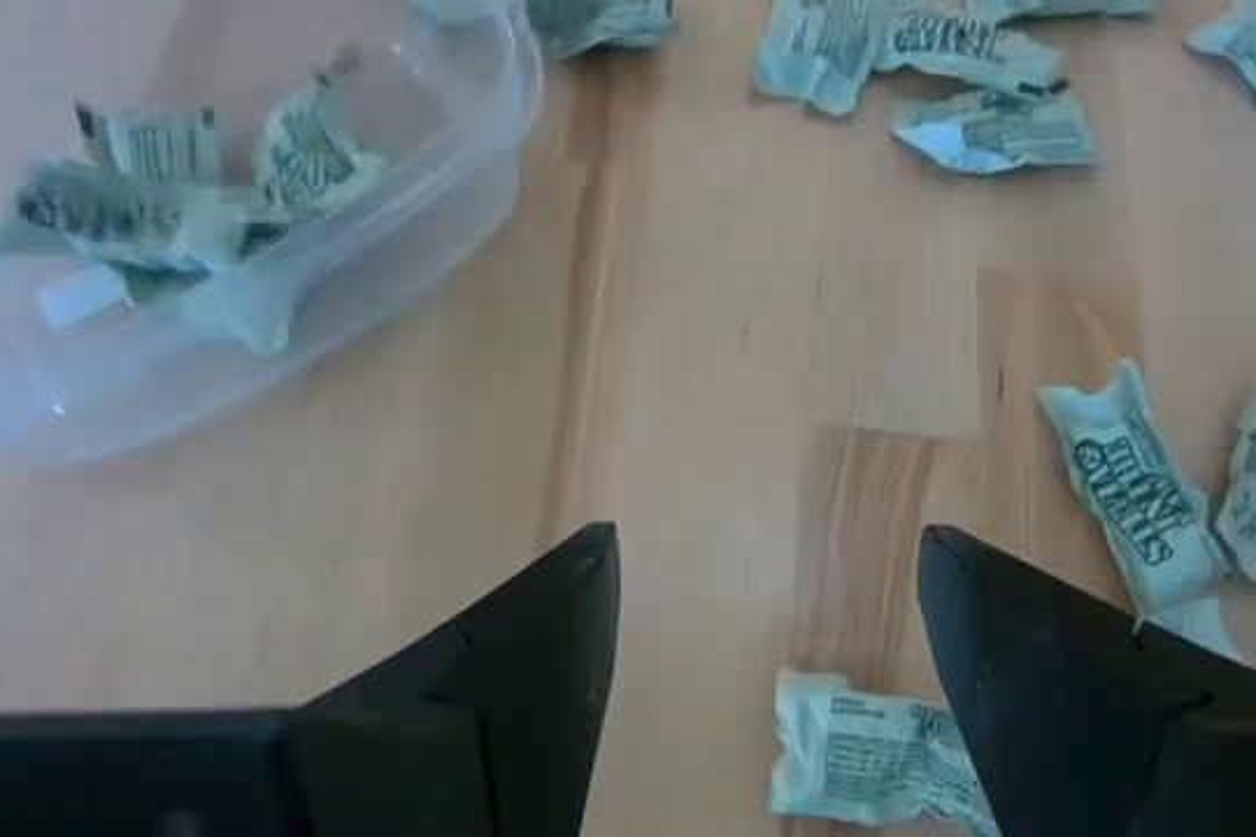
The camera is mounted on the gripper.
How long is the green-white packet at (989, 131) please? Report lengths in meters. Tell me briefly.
0.054 metres.
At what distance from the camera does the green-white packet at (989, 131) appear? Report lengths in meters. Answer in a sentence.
I'd say 0.198 metres.
